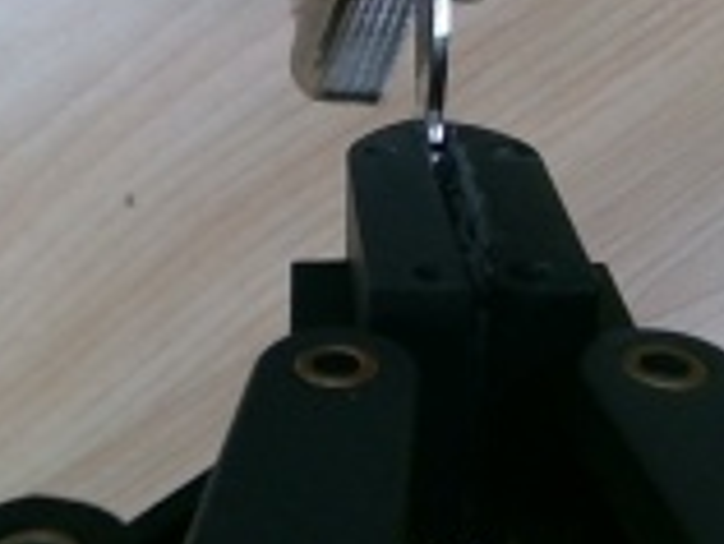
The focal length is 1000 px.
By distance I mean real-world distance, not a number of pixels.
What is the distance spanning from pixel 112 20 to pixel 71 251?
0.057 metres

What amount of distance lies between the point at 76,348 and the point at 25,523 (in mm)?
191

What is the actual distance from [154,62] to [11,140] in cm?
4.0

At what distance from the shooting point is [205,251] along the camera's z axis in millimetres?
246

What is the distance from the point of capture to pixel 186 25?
23.5cm

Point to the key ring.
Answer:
[431,25]

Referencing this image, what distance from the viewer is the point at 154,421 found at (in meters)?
0.253

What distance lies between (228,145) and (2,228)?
5.9cm

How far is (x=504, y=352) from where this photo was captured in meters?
0.085

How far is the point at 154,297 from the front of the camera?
0.812ft

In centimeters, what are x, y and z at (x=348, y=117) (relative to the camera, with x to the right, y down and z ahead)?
(-0.4, -3.8, 24.2)

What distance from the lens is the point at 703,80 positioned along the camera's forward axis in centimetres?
24.5

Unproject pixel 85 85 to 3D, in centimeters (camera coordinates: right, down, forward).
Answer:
(-6.7, -4.5, 23.7)

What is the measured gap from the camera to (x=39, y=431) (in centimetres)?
25.2

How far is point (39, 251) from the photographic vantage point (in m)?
0.244
